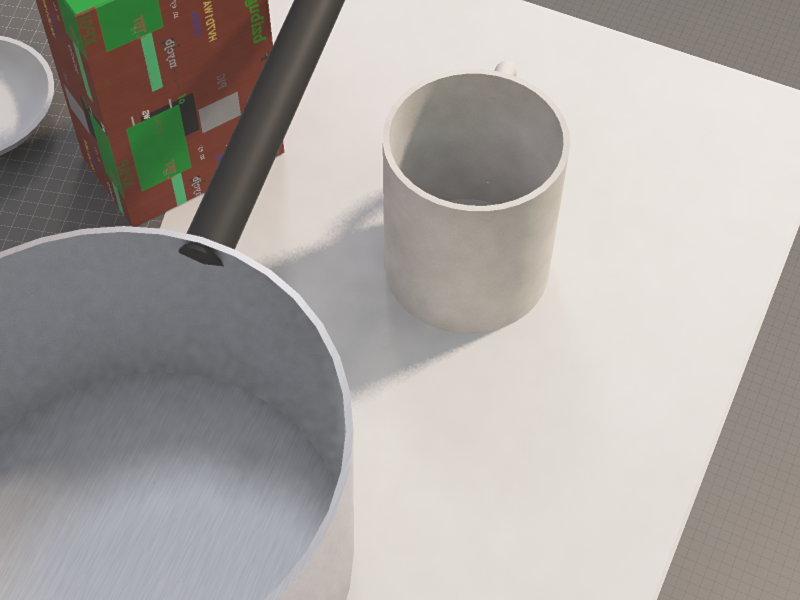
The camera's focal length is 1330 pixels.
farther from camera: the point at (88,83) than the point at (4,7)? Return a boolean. False
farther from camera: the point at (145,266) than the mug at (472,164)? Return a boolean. False
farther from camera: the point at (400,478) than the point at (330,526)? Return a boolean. True
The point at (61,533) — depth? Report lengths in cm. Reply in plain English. About 60.7 cm.
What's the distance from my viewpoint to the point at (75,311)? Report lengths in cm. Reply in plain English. The depth is 60.5 cm.
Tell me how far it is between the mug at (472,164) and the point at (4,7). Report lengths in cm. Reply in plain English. Roughly 31.8 cm.
